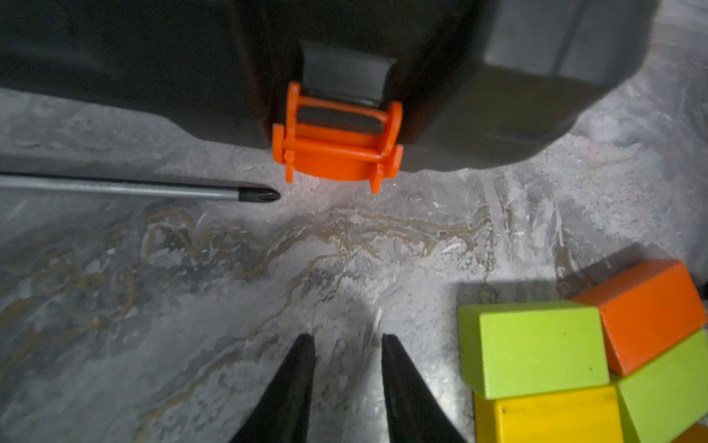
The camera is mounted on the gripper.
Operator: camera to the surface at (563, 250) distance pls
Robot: 0.122 m
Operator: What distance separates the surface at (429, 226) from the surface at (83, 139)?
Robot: 0.136 m
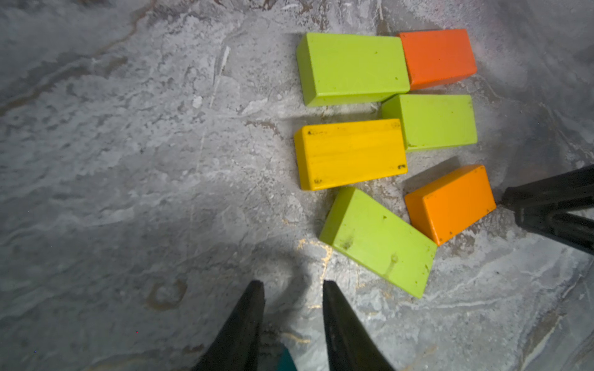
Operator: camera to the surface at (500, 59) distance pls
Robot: 0.162 m
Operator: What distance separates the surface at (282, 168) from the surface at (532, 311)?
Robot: 0.218 m
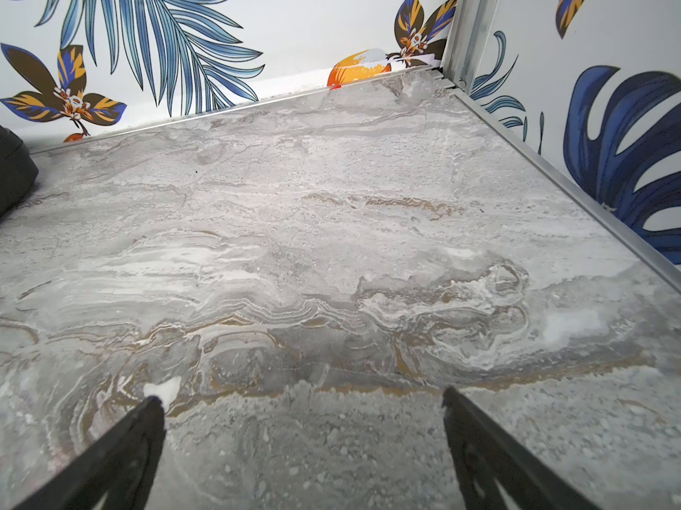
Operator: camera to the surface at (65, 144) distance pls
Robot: 0.326 m
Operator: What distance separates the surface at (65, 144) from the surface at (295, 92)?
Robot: 0.305 m
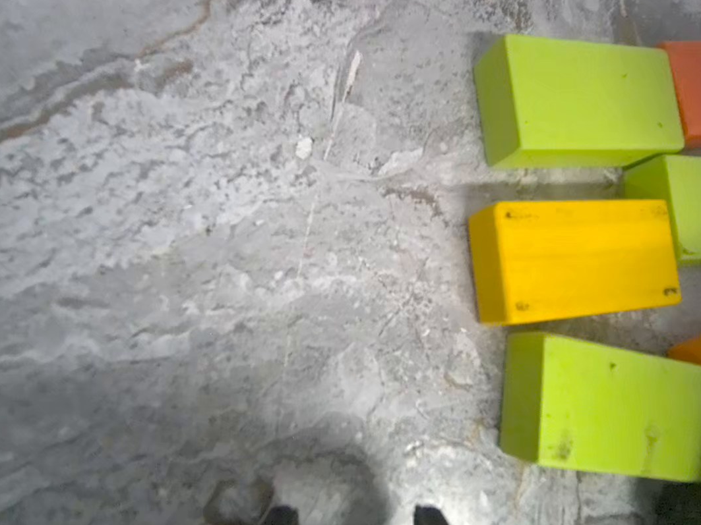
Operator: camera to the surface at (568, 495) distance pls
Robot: 0.116 m
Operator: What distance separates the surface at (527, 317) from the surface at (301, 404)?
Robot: 0.057 m
